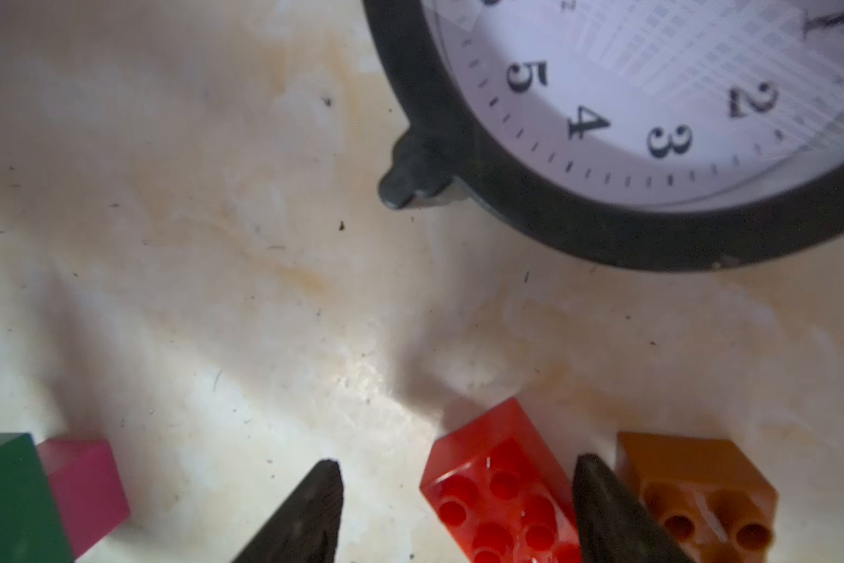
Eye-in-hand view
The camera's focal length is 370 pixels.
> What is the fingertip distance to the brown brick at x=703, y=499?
About 6.1 centimetres straight-line.
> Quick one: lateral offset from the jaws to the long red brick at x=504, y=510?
Should be 1.4 centimetres to the right.
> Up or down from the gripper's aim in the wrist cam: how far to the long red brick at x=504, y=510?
0.8 centimetres down.
